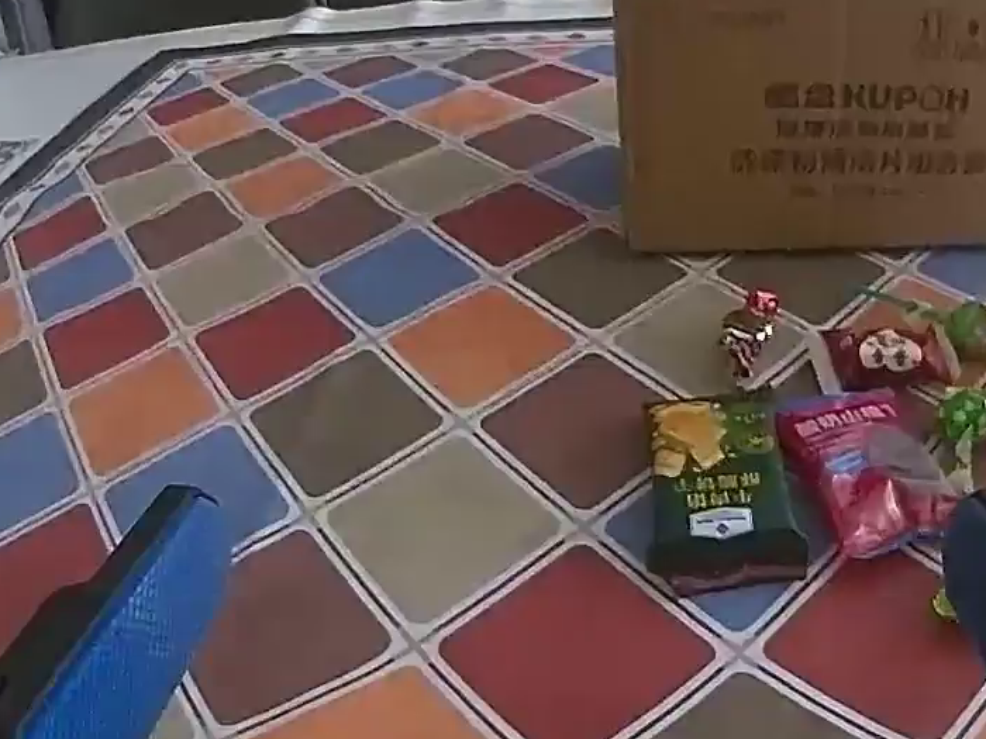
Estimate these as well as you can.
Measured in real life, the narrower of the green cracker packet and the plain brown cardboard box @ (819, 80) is the green cracker packet.
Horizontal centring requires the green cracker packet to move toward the left.
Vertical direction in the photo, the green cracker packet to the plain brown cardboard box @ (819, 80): up.
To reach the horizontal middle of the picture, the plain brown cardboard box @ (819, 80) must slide left.
